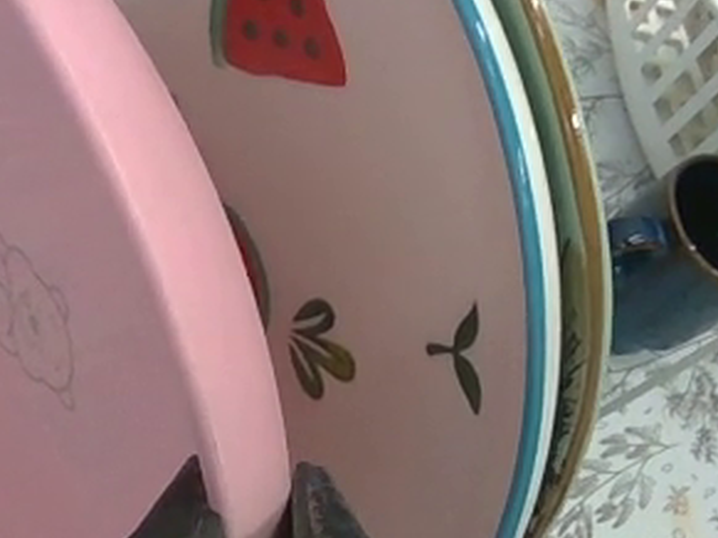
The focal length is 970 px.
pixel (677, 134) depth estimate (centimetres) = 49
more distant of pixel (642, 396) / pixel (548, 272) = pixel (642, 396)
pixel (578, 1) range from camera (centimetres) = 57
